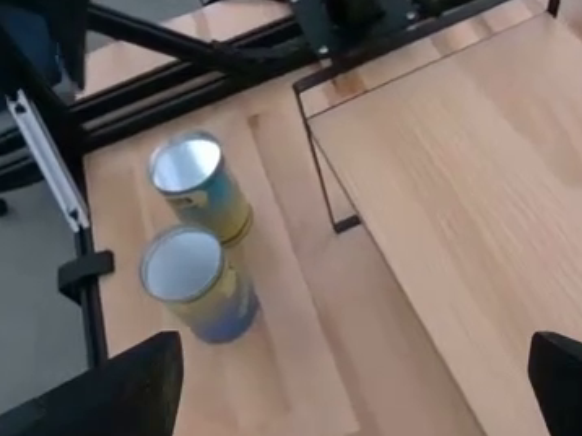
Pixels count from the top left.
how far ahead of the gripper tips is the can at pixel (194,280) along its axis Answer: About 10.6 in along the axis.
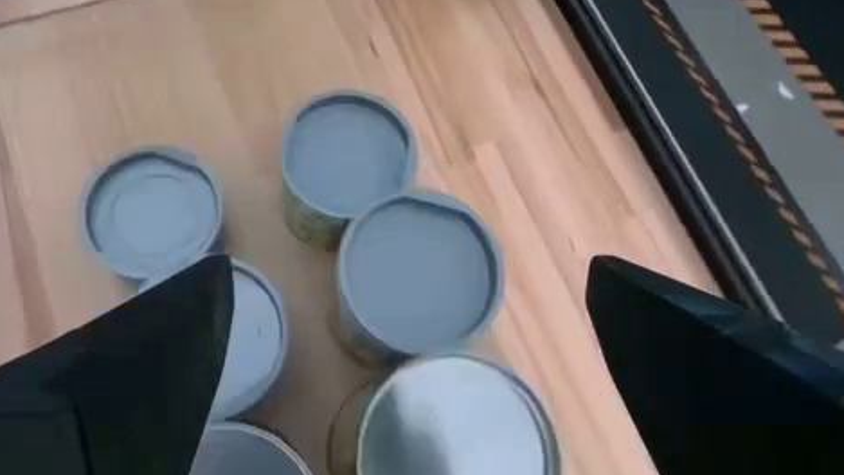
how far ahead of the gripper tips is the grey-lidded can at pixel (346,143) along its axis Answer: About 6.5 in along the axis.
